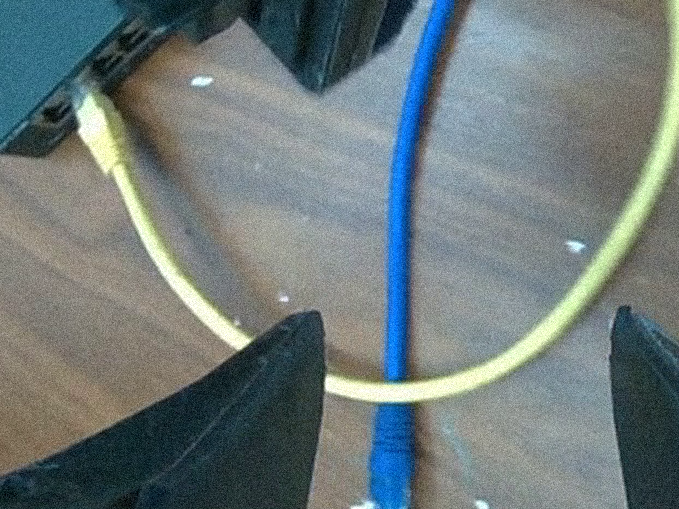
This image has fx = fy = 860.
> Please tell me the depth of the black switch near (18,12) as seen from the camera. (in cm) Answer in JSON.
{"value_cm": 33.3}
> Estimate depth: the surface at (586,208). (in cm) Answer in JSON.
{"value_cm": 24.9}
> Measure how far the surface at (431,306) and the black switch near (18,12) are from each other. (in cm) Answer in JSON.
{"value_cm": 19.0}
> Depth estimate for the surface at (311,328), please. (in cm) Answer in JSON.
{"value_cm": 14.0}
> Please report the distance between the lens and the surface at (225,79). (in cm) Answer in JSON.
{"value_cm": 31.7}
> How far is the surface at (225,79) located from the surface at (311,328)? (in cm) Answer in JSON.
{"value_cm": 19.6}
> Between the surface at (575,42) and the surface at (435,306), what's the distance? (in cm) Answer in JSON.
{"value_cm": 9.3}
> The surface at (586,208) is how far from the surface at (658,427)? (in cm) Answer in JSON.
{"value_cm": 15.3}
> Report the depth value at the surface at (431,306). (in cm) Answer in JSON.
{"value_cm": 27.6}
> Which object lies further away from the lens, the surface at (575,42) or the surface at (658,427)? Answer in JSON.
{"value": "surface at (575,42)"}
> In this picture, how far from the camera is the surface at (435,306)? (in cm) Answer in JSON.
{"value_cm": 27.5}
